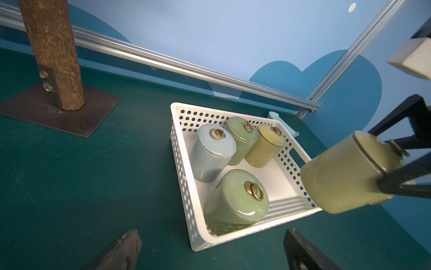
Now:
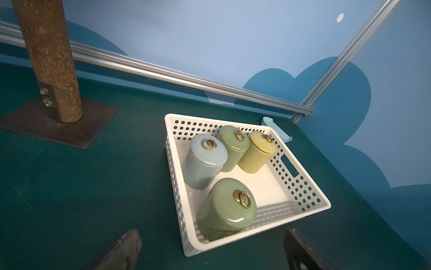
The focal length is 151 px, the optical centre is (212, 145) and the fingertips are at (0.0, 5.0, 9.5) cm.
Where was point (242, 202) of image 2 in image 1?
[255, 194]
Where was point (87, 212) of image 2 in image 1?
[90, 202]
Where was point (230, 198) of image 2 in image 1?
[242, 190]
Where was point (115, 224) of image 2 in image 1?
[119, 216]
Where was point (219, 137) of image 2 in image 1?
[226, 128]
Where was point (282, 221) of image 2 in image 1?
[292, 217]
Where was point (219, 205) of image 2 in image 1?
[230, 197]
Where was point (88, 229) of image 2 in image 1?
[90, 221]
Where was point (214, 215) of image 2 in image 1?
[223, 208]
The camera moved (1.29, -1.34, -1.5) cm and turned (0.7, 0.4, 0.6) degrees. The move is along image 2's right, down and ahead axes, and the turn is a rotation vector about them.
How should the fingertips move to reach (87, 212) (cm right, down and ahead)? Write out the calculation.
In image 1: (90, 202)
Lens distortion: small
With the camera's turn undone = (90, 202) rotated by (-0.7, -0.4, -0.6) degrees = (88, 206)
Shift in y = 206 − 212 = -6 px, too small to triangulate
Estimated depth ≈ 22.5 cm
Right of the camera ≈ -18.7 cm
Down from the camera ≈ 9.2 cm
Offset = (right, down, depth) − fingertips = (-18.7, 9.2, 22.5) − (0.0, 5.0, 9.5) = (-18.7, 4.2, 13.0) cm
Between the fingers? no
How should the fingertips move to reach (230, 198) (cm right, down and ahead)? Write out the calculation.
In image 1: (242, 190)
Lens distortion: small
With the camera's turn undone = (242, 190) rotated by (-0.7, -0.4, -0.6) degrees = (241, 192)
Shift in x = 241 − 230 = 11 px
Pixels from centre = 241 − 212 = 29 px
Depth = (focal length × move right − pixels from centre × move ahead) / shift = (151 × 1.29 − 29 × (-1.5)) / 11 = (194.79 − (-43.5)) / 11 = 238.29 / 11 = 21.7 cm
Right of the camera ≈ 2.6 cm
Down from the camera ≈ 7.0 cm
Offset = (right, down, depth) − fingertips = (2.6, 7.0, 21.7) − (0.0, 5.0, 9.5) = (2.6, 2.0, 12.2) cm
Between the fingers? no
